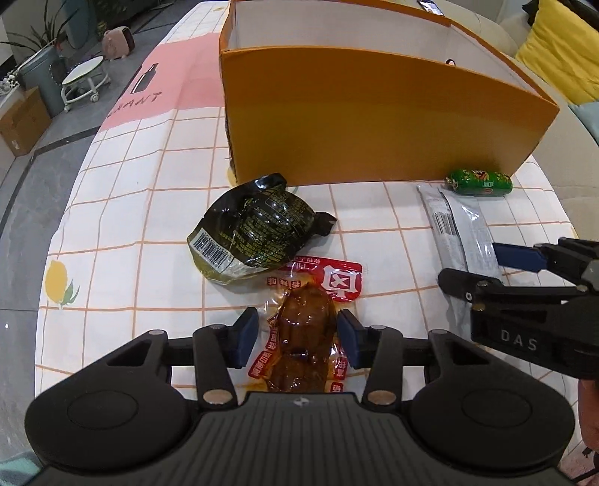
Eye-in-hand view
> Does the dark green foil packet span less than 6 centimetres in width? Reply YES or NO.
NO.
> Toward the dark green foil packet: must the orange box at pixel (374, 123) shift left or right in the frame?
Left.
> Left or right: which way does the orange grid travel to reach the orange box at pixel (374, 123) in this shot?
Right.
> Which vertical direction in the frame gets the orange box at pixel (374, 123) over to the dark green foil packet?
Down.
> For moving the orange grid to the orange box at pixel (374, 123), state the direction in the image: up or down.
Up.
